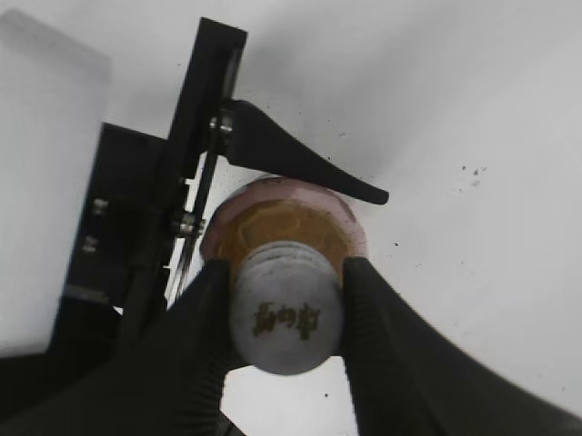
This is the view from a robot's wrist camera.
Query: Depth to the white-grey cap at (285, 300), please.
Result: About 11.0 cm.
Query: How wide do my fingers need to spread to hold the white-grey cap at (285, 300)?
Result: I'd say 2.8 cm.
